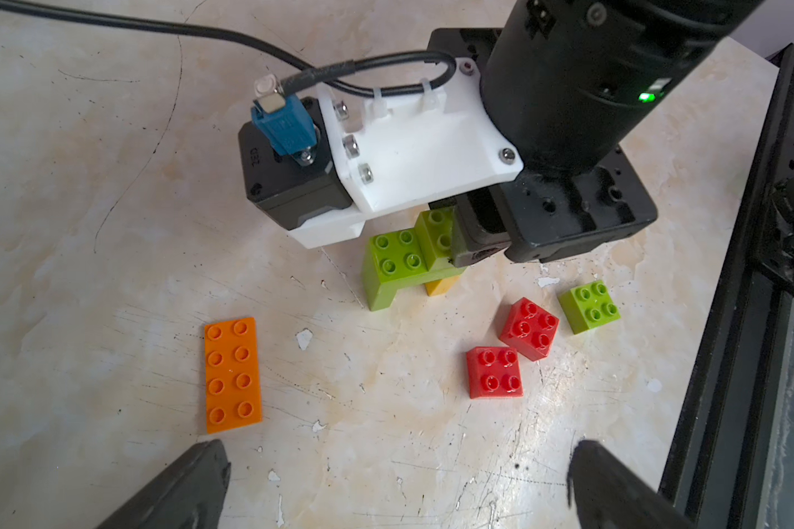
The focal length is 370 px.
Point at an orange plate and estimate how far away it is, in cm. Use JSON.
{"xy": [233, 373], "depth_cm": 23.9}
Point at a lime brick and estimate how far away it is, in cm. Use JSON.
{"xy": [590, 307], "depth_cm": 29.2}
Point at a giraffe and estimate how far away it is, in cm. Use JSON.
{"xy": [396, 268], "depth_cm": 23.4}
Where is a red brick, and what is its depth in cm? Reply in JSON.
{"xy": [529, 328], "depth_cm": 27.1}
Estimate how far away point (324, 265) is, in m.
0.289
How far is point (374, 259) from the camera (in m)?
0.236
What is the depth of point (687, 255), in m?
0.353
